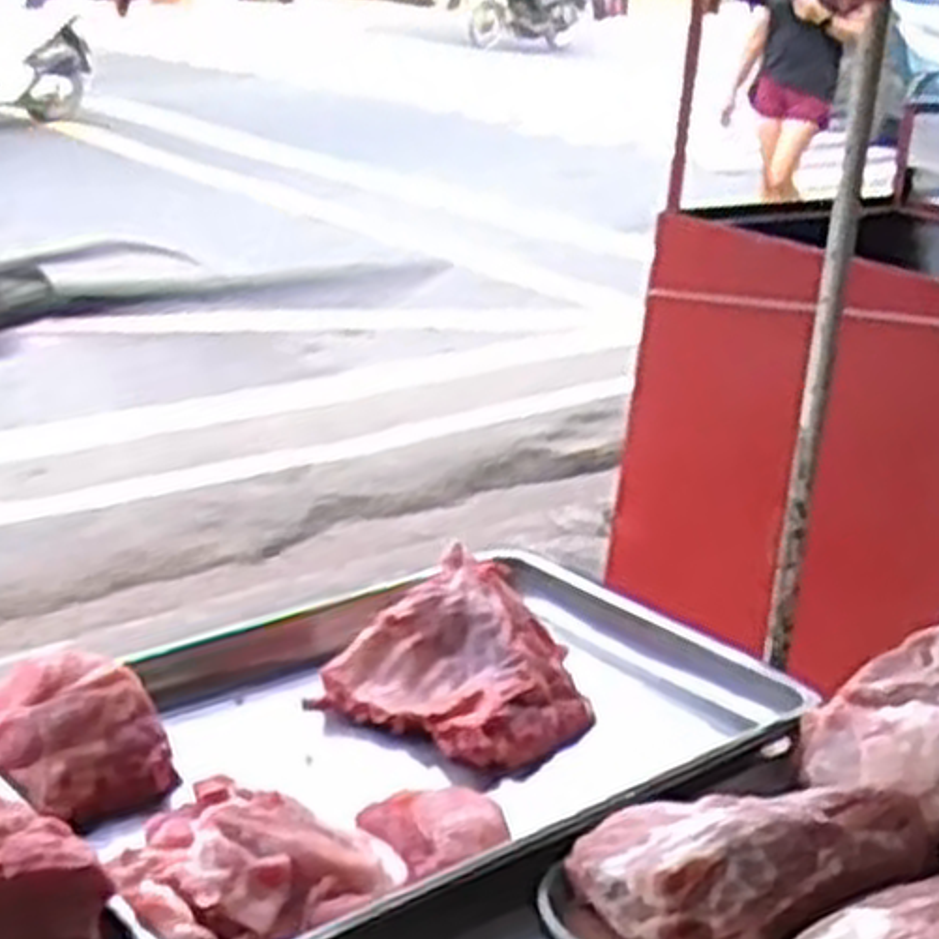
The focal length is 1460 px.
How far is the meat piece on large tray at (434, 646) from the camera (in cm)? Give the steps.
Endpoints: (327, 711), (492, 560)
Physical size ≈ 18.4 cm
Apparent size = √((492 - 327)² + (711 - 560)²) = 224 px
Distance from the camera = focal length × physical size / apparent size = 1460 × 18.4 / 224 = 119.9 cm
